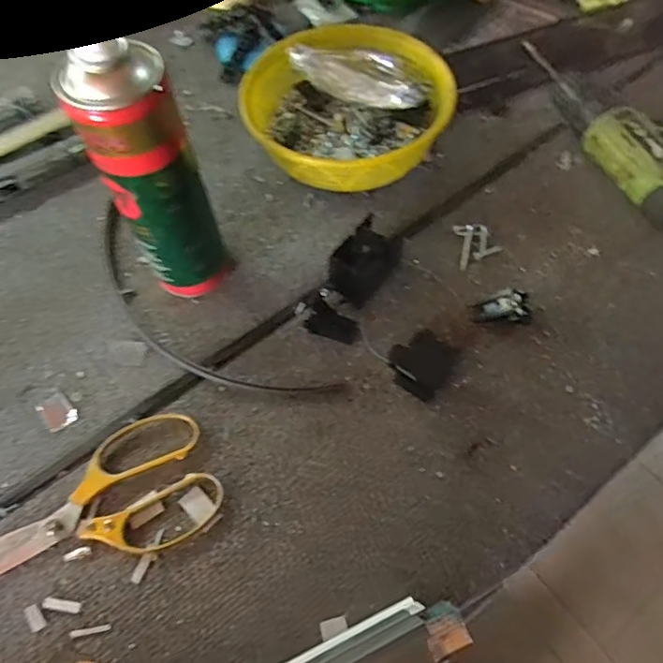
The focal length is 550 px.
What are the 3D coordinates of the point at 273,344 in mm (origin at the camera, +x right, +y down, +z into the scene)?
(-48, 11, 458)

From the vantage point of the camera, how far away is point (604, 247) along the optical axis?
0.496 m

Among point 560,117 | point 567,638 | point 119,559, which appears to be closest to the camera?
point 119,559

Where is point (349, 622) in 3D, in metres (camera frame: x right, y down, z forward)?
(0.012, 0.190, 0.360)

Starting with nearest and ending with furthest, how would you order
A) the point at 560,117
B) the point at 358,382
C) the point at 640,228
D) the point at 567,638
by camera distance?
1. the point at 358,382
2. the point at 640,228
3. the point at 560,117
4. the point at 567,638

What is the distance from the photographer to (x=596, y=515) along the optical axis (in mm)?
1293

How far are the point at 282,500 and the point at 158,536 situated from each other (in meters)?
0.089

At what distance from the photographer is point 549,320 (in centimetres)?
46.7

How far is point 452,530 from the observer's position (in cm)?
38.7

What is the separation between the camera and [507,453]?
1.352 ft

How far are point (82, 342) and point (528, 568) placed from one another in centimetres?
114.2

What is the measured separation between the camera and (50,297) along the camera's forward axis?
48.6 cm

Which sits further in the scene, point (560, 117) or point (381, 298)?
point (560, 117)

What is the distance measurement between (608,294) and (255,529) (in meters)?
0.352

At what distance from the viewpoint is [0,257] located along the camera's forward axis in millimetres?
506

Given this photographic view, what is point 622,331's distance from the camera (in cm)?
46.0

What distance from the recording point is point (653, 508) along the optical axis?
1.281 meters

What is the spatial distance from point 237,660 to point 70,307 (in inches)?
12.31

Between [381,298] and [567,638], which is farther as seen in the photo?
[567,638]

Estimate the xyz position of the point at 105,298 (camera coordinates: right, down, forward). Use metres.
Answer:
(-0.197, -0.029, 0.481)

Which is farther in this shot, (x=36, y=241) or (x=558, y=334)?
(x=36, y=241)

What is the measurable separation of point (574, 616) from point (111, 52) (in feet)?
4.406

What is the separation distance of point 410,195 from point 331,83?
0.134m
